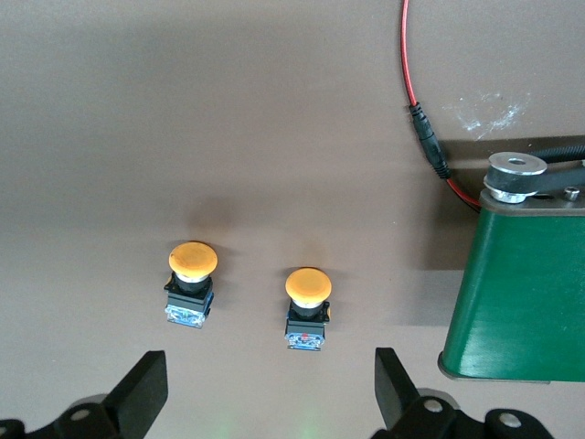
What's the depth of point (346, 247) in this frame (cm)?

The camera is 30.2 cm from point (346, 247).

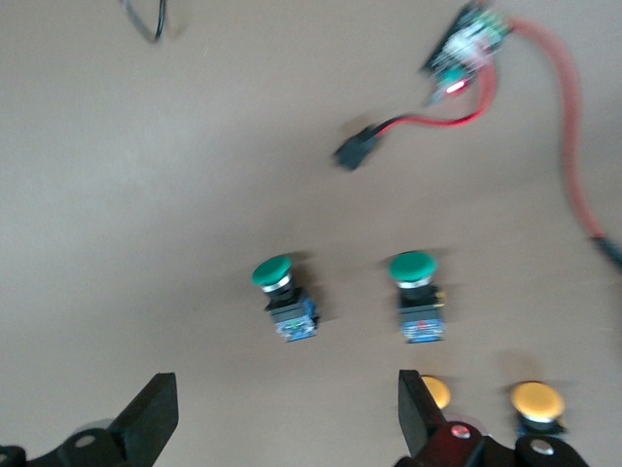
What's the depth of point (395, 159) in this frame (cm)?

The camera is 30.6 cm from point (395, 159).

